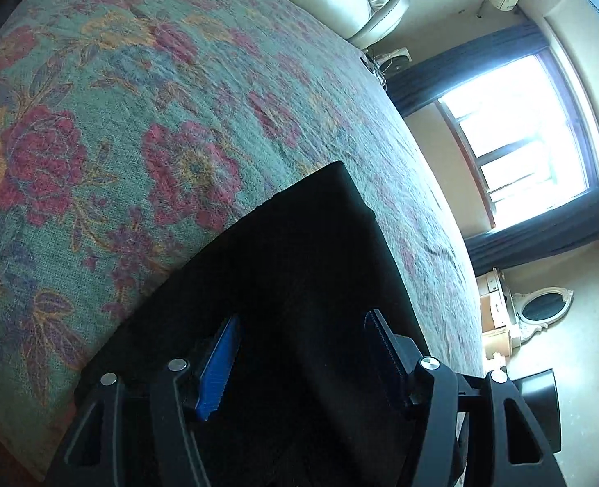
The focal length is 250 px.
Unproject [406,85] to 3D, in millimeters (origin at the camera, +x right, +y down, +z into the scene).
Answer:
(1221, -1820, 2274)

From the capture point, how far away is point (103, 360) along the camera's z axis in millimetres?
71

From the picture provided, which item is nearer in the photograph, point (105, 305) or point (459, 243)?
point (105, 305)

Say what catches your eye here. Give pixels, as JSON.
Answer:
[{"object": "green floral cover", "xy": [97, 140]}, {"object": "oval mirror", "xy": [544, 304]}, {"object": "bright window", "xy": [519, 140]}, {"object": "dark screen", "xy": [536, 399]}]

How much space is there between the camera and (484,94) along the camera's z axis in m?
2.060

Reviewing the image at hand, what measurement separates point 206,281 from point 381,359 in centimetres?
9.0

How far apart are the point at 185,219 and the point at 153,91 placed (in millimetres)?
100

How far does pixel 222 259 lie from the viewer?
13.0 centimetres

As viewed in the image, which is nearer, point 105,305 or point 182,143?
point 105,305

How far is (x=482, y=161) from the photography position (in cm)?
247.8

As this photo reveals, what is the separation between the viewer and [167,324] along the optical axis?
0.326ft

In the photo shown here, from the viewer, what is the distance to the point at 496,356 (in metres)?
1.711

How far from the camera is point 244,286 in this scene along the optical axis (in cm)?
13.0

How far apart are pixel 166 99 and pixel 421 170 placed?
3.359 feet

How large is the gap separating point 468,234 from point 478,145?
120.6 cm

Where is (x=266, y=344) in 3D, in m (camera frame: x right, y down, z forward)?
(-0.018, 0.053, 0.125)

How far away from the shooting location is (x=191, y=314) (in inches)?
4.31

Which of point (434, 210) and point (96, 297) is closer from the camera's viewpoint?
point (96, 297)
